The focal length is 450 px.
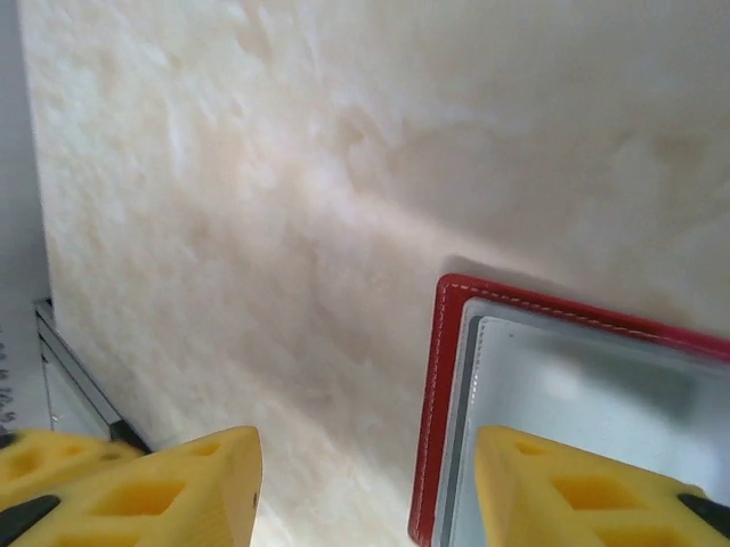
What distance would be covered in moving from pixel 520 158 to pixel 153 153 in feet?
0.70

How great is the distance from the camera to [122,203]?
293 millimetres

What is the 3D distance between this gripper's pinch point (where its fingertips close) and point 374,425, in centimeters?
8.7

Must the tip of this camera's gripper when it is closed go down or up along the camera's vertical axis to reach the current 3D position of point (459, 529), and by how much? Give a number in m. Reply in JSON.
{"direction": "down", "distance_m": 0.048}

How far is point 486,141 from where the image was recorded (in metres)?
0.12

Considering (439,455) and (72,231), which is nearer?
(439,455)

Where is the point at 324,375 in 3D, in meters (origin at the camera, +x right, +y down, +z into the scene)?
(-0.017, 0.041, 0.191)

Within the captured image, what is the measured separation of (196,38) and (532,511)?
0.23 metres

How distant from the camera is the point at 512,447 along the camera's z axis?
78mm

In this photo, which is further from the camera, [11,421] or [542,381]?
[11,421]

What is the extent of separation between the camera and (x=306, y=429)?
20.7 centimetres

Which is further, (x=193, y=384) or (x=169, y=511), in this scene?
(x=193, y=384)

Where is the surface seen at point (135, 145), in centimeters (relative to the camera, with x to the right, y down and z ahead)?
(-13.7, -8.0, 26.6)

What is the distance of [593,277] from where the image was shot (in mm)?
113

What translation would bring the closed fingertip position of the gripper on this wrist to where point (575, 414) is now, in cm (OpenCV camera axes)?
(5.3, 0.0, 2.1)

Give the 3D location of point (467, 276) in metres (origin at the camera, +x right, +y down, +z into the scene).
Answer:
(0.030, -0.001, 0.134)

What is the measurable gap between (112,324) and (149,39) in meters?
0.22

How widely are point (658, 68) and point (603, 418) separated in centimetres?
8.2

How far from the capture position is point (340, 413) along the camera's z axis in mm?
189

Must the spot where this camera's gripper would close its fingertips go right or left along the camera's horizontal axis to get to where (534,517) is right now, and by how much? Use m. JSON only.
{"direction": "right", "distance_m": 0.023}

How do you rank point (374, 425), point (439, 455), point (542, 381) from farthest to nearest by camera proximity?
point (374, 425), point (439, 455), point (542, 381)

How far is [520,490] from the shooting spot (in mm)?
67

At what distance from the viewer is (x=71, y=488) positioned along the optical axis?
67 millimetres

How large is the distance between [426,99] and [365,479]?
149mm

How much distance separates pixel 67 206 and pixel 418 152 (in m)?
0.35

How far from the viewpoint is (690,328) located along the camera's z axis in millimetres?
102

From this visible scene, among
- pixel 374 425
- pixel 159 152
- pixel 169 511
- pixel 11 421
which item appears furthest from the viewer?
pixel 11 421
